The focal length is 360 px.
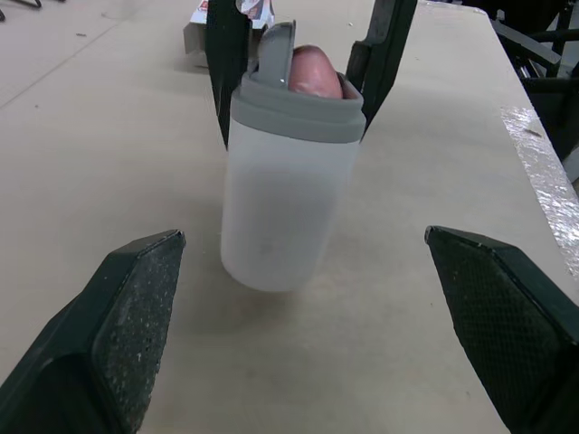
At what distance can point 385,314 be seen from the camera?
0.161 m

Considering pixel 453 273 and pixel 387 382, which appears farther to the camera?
pixel 387 382

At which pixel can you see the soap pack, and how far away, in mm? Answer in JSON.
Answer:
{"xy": [194, 35], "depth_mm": 281}

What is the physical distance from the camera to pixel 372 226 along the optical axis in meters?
0.195

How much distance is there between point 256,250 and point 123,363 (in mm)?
74

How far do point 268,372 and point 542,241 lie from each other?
17.2 cm

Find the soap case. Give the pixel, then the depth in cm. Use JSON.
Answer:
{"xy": [285, 180], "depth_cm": 11.7}

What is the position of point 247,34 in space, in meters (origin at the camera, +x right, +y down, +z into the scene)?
(-0.015, -0.066, 0.127)

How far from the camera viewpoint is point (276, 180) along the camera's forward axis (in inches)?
4.61

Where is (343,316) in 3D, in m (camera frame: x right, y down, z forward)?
(0.024, 0.044, 0.159)

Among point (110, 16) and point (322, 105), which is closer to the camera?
point (322, 105)

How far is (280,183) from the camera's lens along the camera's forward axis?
117mm

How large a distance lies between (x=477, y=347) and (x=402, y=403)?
0.235 feet

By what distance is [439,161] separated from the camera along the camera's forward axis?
0.243 meters

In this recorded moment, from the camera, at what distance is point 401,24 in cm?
12.9

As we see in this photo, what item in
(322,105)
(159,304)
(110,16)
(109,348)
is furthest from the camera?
(110,16)

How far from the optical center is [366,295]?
0.167 metres

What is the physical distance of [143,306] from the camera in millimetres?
71
